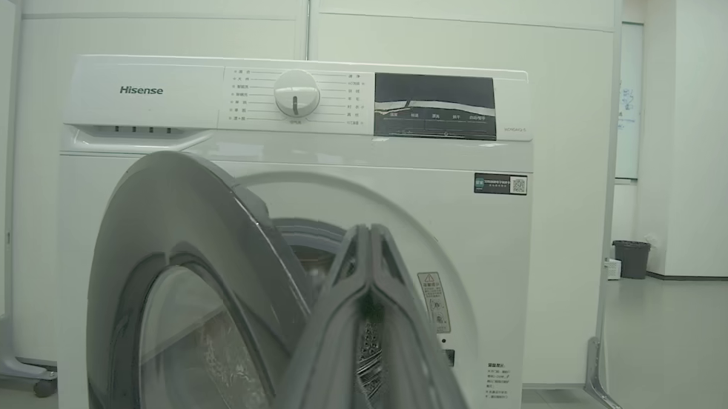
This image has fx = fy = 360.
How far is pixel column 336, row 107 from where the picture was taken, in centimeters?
43.3 centimeters
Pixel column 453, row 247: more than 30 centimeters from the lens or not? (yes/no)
yes
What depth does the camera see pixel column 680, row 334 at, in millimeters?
1835 millimeters
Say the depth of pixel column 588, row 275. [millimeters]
1162 millimeters
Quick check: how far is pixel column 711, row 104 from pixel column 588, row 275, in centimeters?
280.7 centimeters
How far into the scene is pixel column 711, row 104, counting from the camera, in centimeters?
278.0 centimeters
